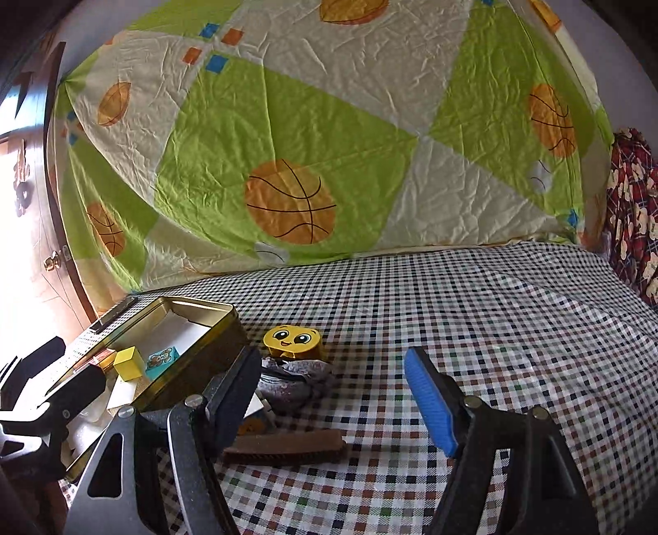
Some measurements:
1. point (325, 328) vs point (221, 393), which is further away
The more distant is point (325, 328).
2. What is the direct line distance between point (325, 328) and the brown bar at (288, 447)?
Best guess: 17 centimetres.
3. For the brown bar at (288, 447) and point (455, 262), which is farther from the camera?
Point (455, 262) is more distant.
